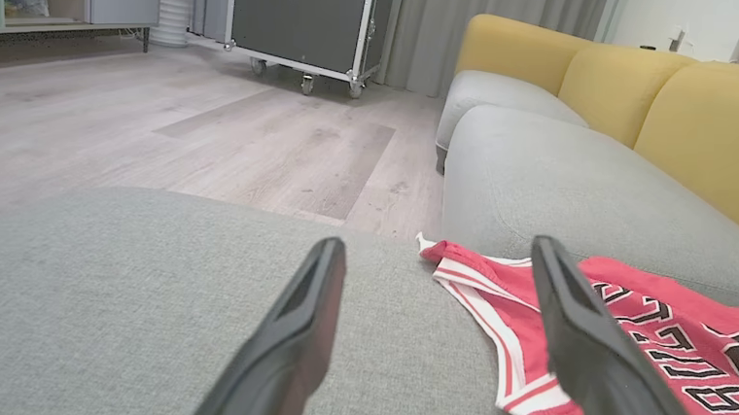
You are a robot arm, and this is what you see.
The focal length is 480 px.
[request] What depth does the camera see pixel [354, 81] at in meters?
[reply] 2.57 meters.
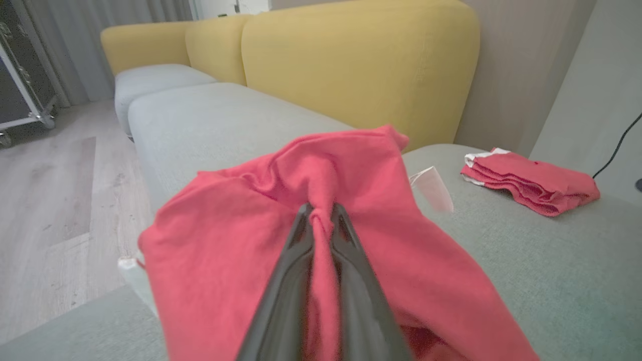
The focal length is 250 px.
[request] What depth does the camera see pixel [212, 59] at in meters?
[reply] 1.66 meters.
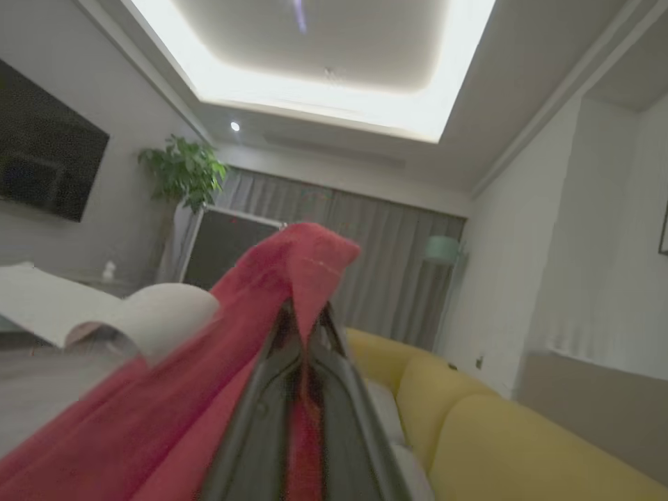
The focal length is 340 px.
[request] What depth does the camera see pixel [433, 121] at in meters?
[reply] 2.81 meters.
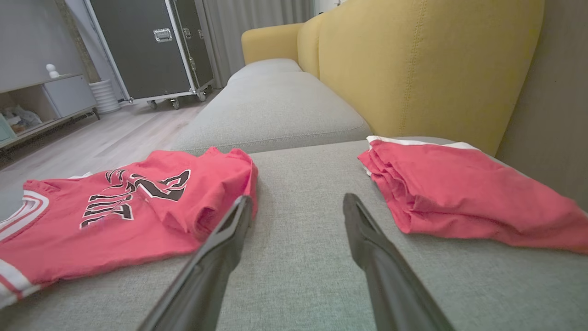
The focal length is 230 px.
[request] What depth does the camera see pixel [539, 169] at in meters?
[reply] 0.50 meters.
